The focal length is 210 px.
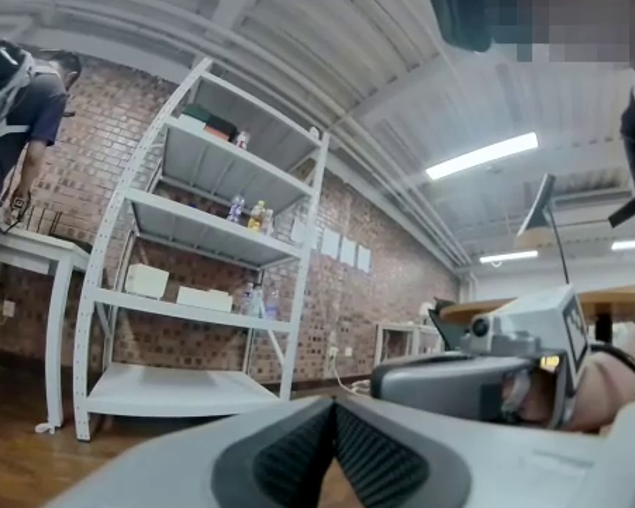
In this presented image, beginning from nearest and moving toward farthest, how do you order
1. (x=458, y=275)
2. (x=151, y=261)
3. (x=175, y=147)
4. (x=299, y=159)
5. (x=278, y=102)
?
(x=175, y=147) < (x=151, y=261) < (x=299, y=159) < (x=278, y=102) < (x=458, y=275)

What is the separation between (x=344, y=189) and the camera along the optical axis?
240.5 cm

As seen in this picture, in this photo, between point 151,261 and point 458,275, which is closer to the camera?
point 151,261

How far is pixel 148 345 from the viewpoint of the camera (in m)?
1.01

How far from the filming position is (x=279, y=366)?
1.52 metres

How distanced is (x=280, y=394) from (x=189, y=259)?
1.03 metres

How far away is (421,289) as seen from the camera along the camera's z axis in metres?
3.21

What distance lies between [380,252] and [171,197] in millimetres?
2257

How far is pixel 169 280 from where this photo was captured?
1.19m

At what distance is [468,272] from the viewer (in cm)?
431.8

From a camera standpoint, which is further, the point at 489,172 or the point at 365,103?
the point at 489,172

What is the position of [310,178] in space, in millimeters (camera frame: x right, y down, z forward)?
(-48, -527, 1463)

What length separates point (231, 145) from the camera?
98.6cm

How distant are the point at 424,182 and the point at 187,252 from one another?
9.948ft

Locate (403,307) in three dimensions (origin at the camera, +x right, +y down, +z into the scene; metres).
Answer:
(1.213, 0.726, 2.787)

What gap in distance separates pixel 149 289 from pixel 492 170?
3577 millimetres

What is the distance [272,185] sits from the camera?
1285 millimetres

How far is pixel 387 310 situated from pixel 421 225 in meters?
1.73

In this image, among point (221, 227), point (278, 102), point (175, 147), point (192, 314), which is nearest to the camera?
point (192, 314)

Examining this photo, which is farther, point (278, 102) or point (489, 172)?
point (489, 172)

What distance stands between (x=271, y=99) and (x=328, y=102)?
53.5cm

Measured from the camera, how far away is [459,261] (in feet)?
13.91

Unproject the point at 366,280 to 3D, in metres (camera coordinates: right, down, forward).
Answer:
(0.562, 0.297, 2.367)
